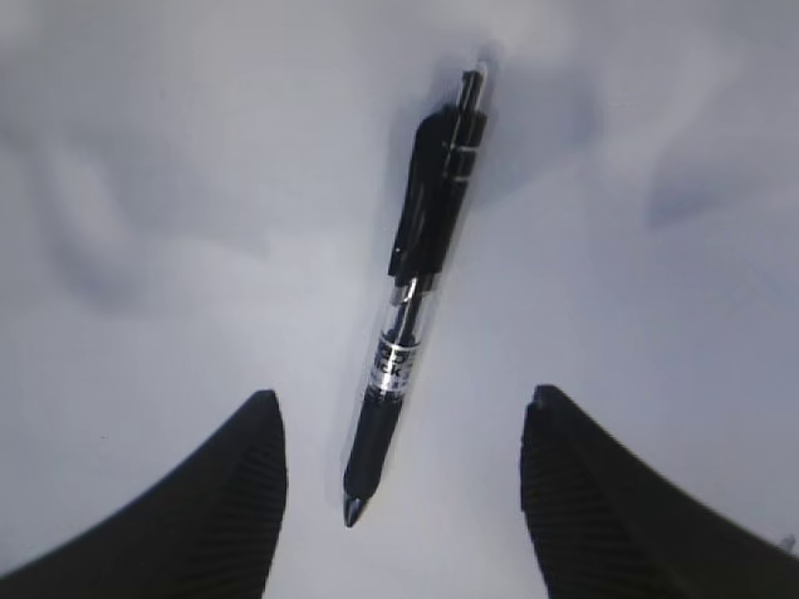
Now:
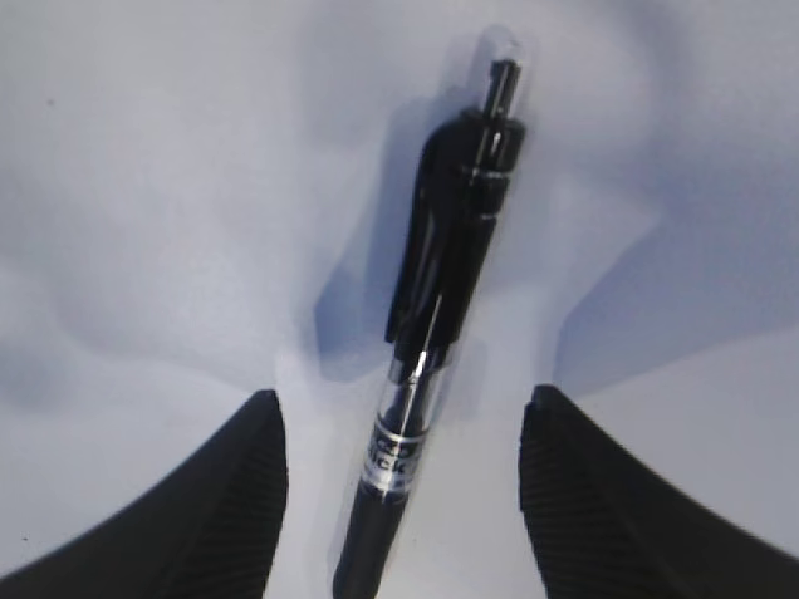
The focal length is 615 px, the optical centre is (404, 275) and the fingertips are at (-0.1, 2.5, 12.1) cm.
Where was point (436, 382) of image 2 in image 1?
[425, 303]
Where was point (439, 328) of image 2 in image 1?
[426, 261]
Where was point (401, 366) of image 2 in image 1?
[399, 291]
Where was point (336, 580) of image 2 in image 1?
[345, 473]
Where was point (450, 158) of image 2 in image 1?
[434, 138]
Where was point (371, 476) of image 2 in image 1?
[375, 380]
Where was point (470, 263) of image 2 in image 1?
[447, 212]
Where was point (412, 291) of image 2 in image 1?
[408, 234]
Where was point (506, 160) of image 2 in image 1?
[474, 138]
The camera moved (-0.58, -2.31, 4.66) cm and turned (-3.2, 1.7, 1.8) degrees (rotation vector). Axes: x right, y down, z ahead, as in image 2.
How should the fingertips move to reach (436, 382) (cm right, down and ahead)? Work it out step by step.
In image 1: (425, 303)
Lens distortion: small
Without the rotation = (425, 303) rotated by (3.2, -1.7, -1.8) degrees = (407, 268)
Disparity in y = 268 - 382 = -114 px
Pixels from centre = 268 - 275 = -7 px
Depth = (focal length * move down - pixels from centre * move ahead) / disparity = (615 * (-2.31) - (-7) * 4.66) / (-114) = (-1420.65 - (-32.62)) / (-114) = -1388.03 / (-114) = 12.2 cm
Right of the camera = (x - centre x) * depth / focal length = (436 - 404) * 12.2 / 615 = 0.6 cm
Down from the camera = (y - centre y) * depth / focal length = (382 - 275) * 12.2 / 615 = 2.1 cm
From the fingertips = (right, down, depth) - fingertips = (0.6, 2.1, 12.2) - (-0.1, 2.5, 12.1) = (0.7, -0.4, 0.1) cm
Would the fingertips close on that exact spot? yes
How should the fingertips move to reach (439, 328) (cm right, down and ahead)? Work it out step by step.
In image 1: (426, 261)
Lens distortion: small
Without the rotation = (426, 261) rotated by (3.2, -1.7, -1.8) degrees = (407, 226)
Disparity in y = 226 - 328 = -102 px
Pixels from centre = 226 - 275 = -49 px
Depth = (focal length * move down - pixels from centre * move ahead) / disparity = (615 * (-2.31) - (-49) * 4.66) / (-102) = (-1420.65 - (-228.34)) / (-102) = -1192.31 / (-102) = 11.7 cm
Right of the camera = (x - centre x) * depth / focal length = (439 - 404) * 11.7 / 615 = 0.7 cm
Down from the camera = (y - centre y) * depth / focal length = (328 - 275) * 11.7 / 615 = 1.0 cm
From the fingertips = (right, down, depth) - fingertips = (0.7, 1.0, 11.7) - (-0.1, 2.5, 12.1) = (0.8, -1.5, -0.4) cm
Would the fingertips close on that exact spot? maybe
